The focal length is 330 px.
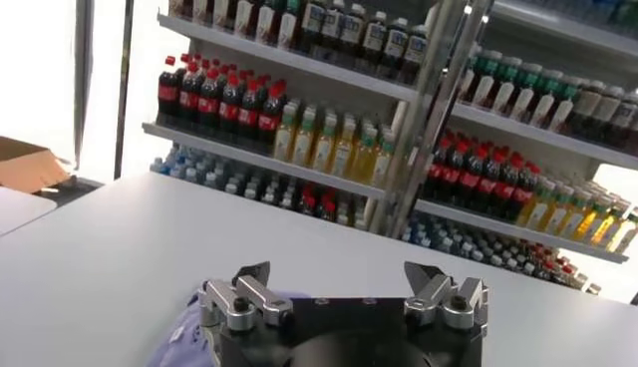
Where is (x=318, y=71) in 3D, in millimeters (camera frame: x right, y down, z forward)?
(-2, -393, 1102)

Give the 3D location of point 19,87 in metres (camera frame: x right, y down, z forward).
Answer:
(-1.686, -0.570, 1.837)

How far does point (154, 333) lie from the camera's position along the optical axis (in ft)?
1.10

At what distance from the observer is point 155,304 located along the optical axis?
367 millimetres

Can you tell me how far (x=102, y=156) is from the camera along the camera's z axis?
196.9 centimetres

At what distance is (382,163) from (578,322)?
72.4cm

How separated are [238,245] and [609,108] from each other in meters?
1.34

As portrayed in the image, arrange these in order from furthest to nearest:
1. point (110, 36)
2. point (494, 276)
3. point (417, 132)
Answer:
1. point (110, 36)
2. point (417, 132)
3. point (494, 276)

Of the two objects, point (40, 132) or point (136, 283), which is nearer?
point (136, 283)

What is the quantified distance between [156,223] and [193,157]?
93.6 cm

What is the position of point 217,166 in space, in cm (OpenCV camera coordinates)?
(-41.0, -9.2, 133.3)

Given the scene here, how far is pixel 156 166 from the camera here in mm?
1247

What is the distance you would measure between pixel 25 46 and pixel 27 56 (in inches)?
1.95

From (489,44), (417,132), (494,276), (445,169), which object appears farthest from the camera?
(489,44)

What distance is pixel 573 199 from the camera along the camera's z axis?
1214mm

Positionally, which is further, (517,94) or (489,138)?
(489,138)

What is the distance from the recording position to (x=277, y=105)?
1138 mm

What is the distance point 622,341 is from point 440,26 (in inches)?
38.11

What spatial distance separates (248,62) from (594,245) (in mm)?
1568

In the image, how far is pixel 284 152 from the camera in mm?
1182

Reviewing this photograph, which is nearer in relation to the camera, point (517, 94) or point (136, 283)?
point (136, 283)

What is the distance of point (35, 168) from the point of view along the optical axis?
71.20 inches

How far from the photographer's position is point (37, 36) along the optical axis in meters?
1.74
